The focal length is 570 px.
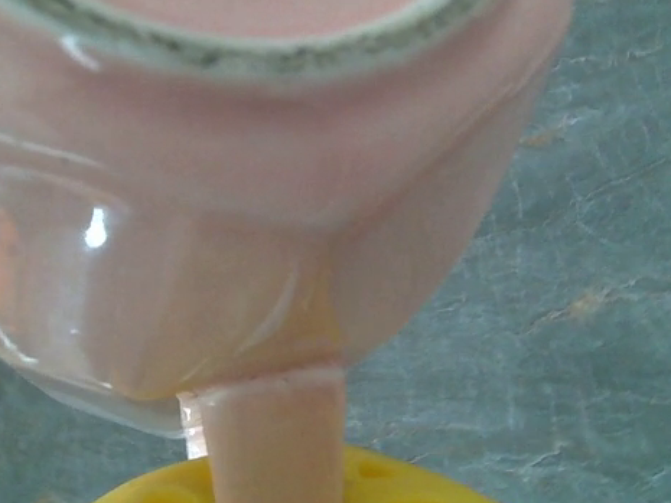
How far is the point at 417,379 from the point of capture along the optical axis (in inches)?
13.20

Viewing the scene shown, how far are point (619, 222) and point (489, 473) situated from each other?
14.8 cm

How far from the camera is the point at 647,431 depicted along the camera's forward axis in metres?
0.273

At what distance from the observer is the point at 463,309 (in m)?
0.332

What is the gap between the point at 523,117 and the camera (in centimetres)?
34.2

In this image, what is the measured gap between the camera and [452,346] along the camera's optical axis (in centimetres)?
32.9

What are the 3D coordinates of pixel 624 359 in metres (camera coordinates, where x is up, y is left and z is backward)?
(-0.053, -0.142, -0.285)

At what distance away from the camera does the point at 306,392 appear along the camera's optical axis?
0.064m

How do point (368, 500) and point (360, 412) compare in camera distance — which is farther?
point (360, 412)

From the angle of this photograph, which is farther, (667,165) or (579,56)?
(579,56)

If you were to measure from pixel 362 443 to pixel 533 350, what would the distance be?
11.5cm

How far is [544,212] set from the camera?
322 mm

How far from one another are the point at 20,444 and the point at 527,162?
511mm

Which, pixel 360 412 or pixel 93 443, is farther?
pixel 93 443

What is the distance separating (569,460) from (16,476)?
487 millimetres

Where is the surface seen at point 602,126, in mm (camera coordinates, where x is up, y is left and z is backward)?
(69, -145, -318)

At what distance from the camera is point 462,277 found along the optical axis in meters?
0.336
